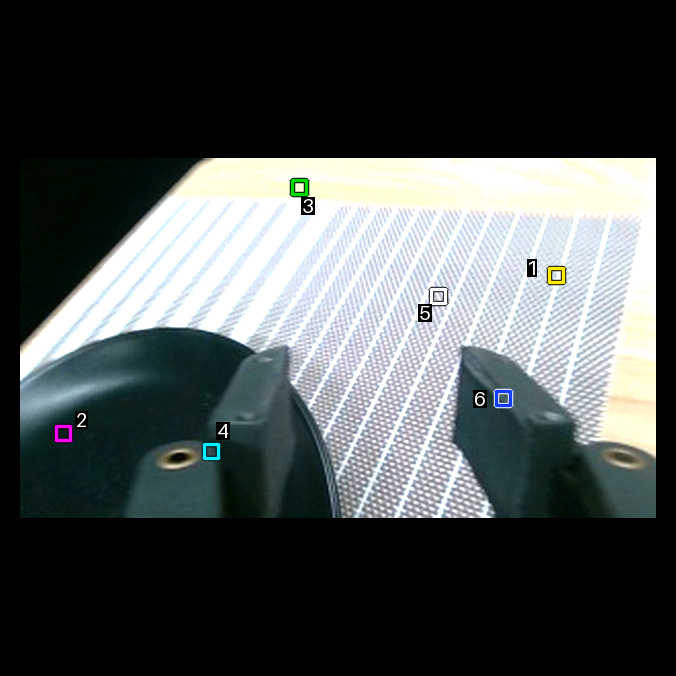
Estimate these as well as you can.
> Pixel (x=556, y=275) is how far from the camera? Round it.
I'd say 18 centimeters.
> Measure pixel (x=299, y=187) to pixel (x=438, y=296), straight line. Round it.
My estimate is 14 centimeters.
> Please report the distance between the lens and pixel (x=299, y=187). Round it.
Pixel (x=299, y=187) sits about 29 centimeters away.
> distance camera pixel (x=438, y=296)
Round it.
Roughly 20 centimeters.
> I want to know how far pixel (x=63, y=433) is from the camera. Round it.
Maybe 20 centimeters.
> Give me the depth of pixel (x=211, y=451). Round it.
Looks like 7 centimeters.
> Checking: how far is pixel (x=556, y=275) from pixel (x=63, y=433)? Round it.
Just about 23 centimeters.
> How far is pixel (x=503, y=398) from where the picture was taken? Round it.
The depth is 8 centimeters.
